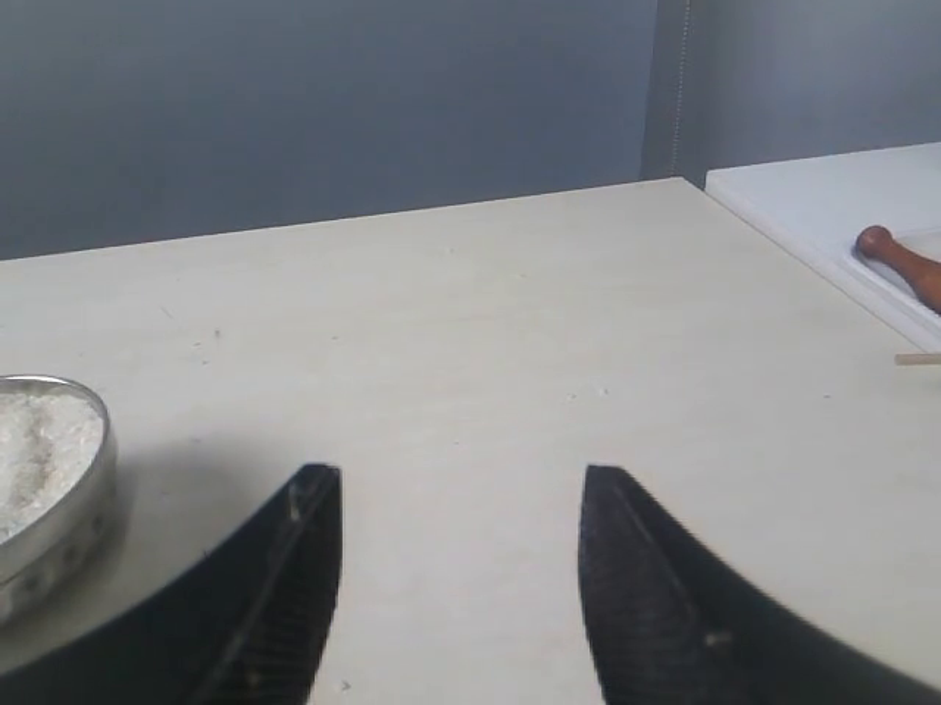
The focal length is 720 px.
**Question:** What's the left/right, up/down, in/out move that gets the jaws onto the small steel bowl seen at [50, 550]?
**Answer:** Getting the fingertips onto the small steel bowl requires moving 16.4 cm to the left, 11.5 cm down and 14.1 cm forward.

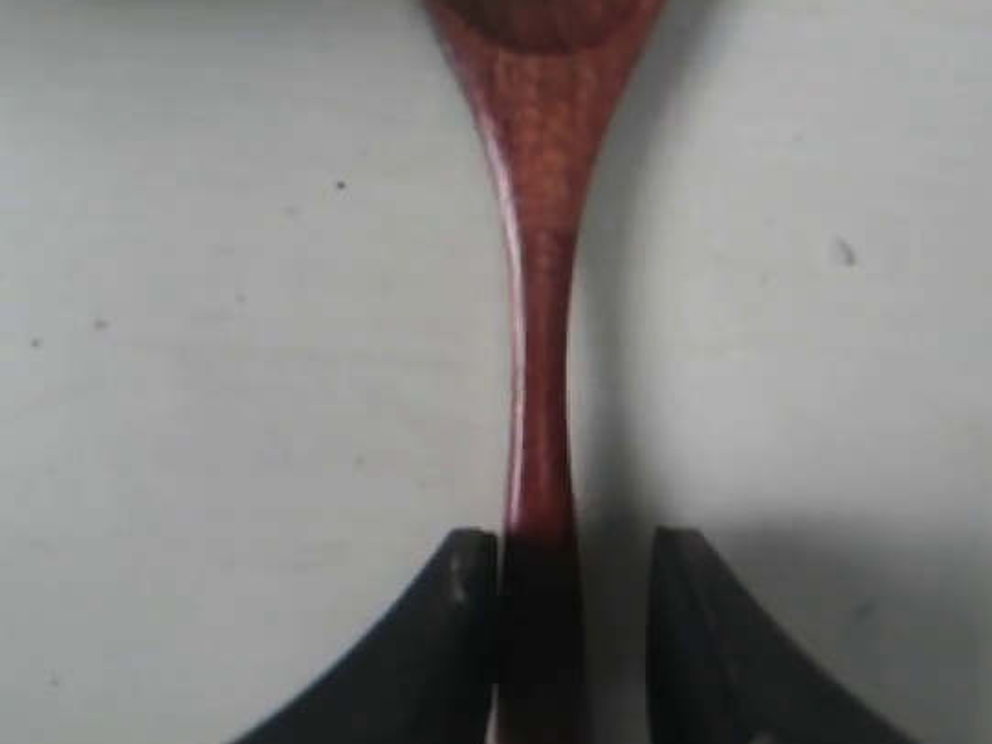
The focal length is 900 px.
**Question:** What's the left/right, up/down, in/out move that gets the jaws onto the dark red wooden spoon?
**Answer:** Getting the fingertips onto the dark red wooden spoon requires moving 0.4 cm to the left, 7.0 cm up and 2.0 cm forward.

